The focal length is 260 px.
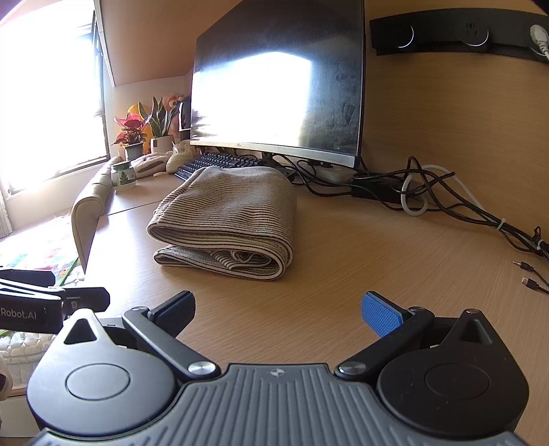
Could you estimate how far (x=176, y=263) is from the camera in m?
0.279

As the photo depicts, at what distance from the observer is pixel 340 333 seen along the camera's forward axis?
192 mm

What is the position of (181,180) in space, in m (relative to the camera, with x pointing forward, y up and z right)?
(0.623, 0.151, -0.255)

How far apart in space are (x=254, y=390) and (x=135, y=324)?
0.049 metres

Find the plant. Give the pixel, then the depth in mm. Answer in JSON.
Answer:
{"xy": [132, 129], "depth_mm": 853}

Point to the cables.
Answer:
(443, 202)

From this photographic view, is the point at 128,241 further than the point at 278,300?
Yes

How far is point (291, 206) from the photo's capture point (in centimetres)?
31.9

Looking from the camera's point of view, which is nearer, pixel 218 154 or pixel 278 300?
pixel 278 300

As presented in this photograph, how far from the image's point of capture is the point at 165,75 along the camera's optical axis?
3.862 ft

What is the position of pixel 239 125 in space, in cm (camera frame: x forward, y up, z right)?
(51.8, 24.6, -8.9)

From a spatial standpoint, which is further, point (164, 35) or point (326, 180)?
point (164, 35)

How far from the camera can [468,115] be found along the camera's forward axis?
0.294 meters

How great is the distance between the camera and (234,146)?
21.80 inches

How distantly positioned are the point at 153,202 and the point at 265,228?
0.339m

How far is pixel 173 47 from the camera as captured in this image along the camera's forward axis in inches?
32.53

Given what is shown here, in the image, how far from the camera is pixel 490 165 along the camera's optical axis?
11.44 inches

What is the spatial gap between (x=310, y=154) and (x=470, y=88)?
29.2 cm

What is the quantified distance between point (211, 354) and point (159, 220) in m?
0.155
